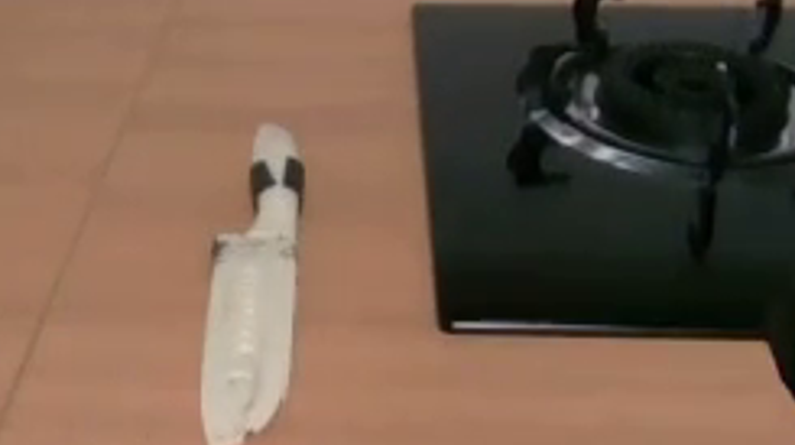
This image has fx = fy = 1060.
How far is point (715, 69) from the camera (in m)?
0.674
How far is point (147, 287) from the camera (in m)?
0.527
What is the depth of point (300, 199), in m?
0.579
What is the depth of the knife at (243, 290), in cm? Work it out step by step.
True size ≈ 4.0 cm
Edges: (213, 288), (297, 294)
Size in the image = √((297 − 213)² + (294 − 288)²) = 84 px
Depth = focal length × true size ÷ size in the image = 1060 × 4.0 ÷ 84 = 50.5 cm
